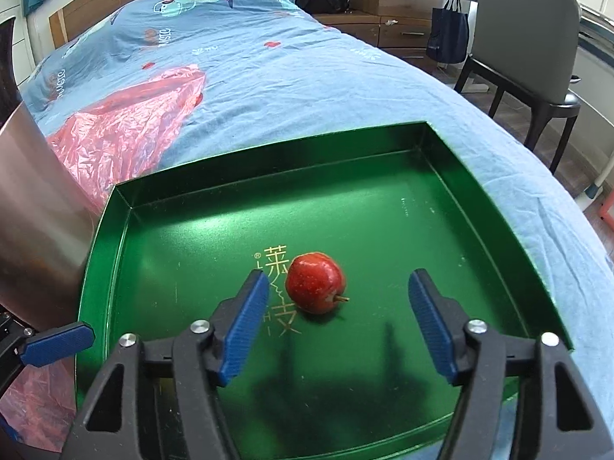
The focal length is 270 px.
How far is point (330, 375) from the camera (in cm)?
12.5
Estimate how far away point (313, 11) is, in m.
1.220
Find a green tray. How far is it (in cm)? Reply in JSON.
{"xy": [347, 389], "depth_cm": 12.0}
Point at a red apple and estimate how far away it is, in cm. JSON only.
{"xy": [316, 283], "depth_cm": 13.4}
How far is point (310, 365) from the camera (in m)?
0.129
